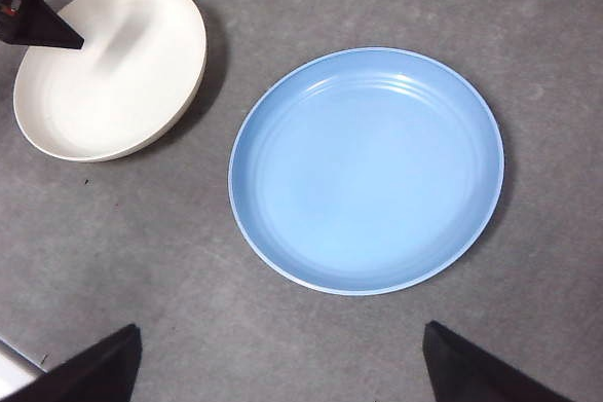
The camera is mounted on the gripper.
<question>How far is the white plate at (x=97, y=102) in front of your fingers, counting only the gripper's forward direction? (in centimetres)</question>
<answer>35.2</answer>
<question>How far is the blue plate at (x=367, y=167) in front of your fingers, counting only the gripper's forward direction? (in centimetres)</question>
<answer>25.0</answer>
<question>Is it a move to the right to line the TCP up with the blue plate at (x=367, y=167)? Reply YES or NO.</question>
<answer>YES.</answer>
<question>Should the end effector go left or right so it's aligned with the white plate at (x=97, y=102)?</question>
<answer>left</answer>
